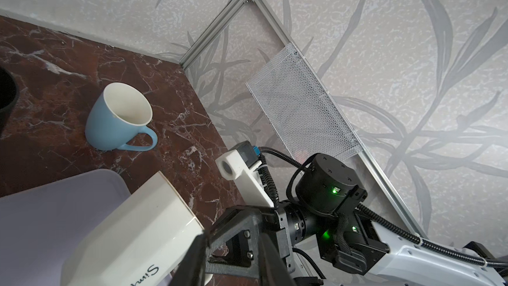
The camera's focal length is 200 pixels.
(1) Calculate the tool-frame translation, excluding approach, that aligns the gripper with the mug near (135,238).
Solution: The alignment correction needed for the mug near (135,238) in the tool frame is 7.8cm left and 5.5cm down.
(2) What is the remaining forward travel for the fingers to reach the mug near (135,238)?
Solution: The mug near (135,238) is 4.4cm ahead.
